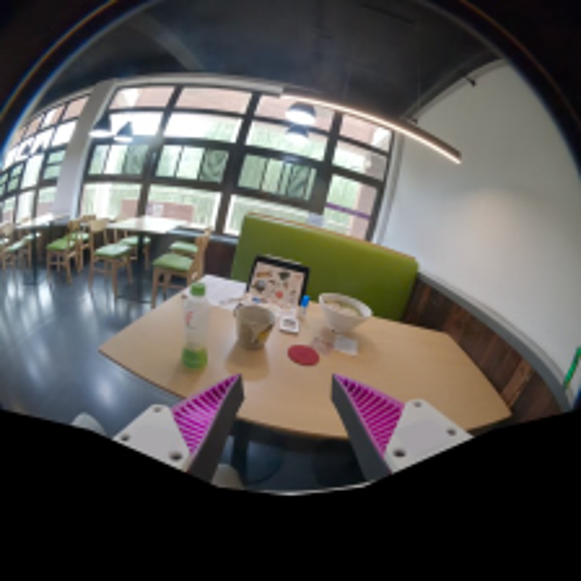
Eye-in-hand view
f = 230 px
Along the viewing direction, how far away is the spot at (268, 356)?
[a] 1.52 meters
[b] 0.31 meters
[c] 0.52 meters
[d] 0.89 meters
Answer:
[c]
From this vantage point, how far off is the spot at (284, 201)?
[a] 3.23 meters
[b] 4.74 meters
Answer:
[a]
How far does the spot at (411, 247) lie from the point of view of this shot?
[a] 2.24 meters
[b] 3.43 meters
[c] 5.26 meters
Answer:
[a]
